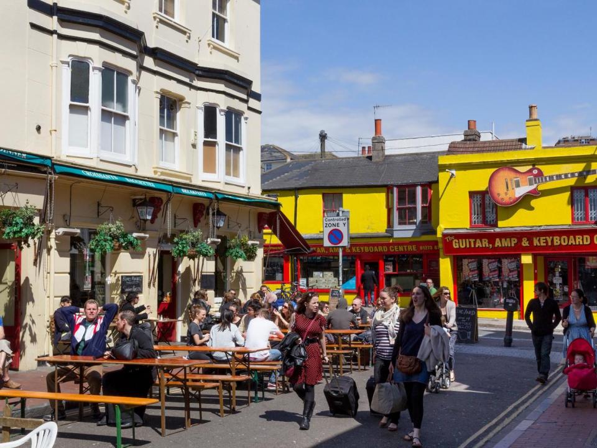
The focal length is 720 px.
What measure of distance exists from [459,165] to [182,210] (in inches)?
610

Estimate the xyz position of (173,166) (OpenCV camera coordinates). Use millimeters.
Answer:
(-3150, -1453, 18125)

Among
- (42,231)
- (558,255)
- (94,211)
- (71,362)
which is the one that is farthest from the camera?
(558,255)

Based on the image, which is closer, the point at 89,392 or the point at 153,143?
the point at 89,392

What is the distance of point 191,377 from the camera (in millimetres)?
9977

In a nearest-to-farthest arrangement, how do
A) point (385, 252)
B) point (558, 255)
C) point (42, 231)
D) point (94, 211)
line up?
point (42, 231), point (94, 211), point (558, 255), point (385, 252)

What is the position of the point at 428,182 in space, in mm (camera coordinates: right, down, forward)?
(5970, -1904, 33031)

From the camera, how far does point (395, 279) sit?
34562 mm

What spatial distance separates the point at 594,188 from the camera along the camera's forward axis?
27906 millimetres

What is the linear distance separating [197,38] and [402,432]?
13153 millimetres

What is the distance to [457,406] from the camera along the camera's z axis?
10797 millimetres

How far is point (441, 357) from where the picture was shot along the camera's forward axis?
829 centimetres

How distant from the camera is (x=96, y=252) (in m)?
15.2

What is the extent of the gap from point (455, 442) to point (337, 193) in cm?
2768

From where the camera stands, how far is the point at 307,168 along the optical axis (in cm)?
3903

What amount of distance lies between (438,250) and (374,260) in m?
3.42

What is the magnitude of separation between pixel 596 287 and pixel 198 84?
1825 centimetres

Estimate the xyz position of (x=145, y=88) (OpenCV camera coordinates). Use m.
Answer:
(-3.63, -3.23, 17.05)

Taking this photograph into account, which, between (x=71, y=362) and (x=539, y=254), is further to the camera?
(x=539, y=254)

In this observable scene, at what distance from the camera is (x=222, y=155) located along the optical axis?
1958 cm

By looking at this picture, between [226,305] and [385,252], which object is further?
[385,252]

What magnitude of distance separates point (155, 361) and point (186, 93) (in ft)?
35.9

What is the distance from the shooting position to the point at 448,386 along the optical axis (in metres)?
12.3
